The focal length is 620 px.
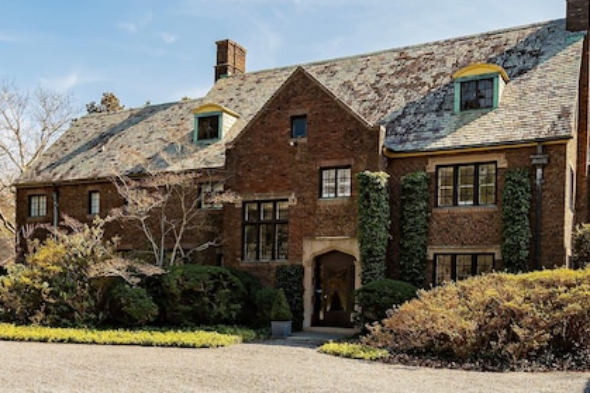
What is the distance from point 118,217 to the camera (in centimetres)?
2310

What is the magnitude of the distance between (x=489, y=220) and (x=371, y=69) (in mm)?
8618

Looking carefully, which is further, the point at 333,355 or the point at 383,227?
the point at 383,227

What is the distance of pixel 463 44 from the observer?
73.1 ft

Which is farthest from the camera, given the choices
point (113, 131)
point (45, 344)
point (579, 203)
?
point (113, 131)

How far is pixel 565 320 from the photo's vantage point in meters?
12.0

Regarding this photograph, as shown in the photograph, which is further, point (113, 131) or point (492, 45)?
point (113, 131)

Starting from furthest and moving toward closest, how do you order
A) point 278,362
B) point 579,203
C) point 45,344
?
point 579,203
point 45,344
point 278,362

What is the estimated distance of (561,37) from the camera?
20.5m

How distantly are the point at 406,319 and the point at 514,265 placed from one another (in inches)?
197

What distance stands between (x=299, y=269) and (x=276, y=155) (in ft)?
12.6

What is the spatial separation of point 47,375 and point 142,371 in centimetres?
160

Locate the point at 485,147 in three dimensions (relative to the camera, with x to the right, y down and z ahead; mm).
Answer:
(5578, -1450, 17757)

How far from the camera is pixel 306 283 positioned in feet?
64.3

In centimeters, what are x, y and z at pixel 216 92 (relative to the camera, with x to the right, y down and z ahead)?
(-349, -466, 2806)

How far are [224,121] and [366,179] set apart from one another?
28.5 ft

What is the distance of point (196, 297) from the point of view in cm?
1855

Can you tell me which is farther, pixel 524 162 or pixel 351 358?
pixel 524 162

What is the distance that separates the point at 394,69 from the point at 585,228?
9.54 m

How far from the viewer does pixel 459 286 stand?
1395 centimetres

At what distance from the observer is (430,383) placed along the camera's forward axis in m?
10.1

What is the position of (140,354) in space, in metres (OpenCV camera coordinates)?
(-3.47, 3.56, 14.20)

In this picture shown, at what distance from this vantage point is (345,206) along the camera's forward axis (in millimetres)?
18980
